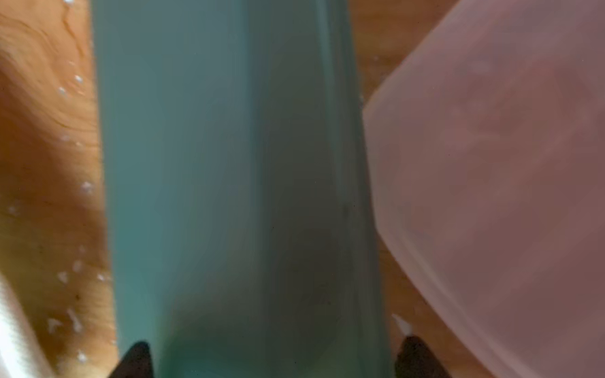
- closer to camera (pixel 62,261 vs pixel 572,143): pixel 572,143
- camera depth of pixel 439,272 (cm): 11.1
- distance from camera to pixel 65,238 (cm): 15.9
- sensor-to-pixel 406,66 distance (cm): 10.3
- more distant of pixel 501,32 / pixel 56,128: pixel 56,128
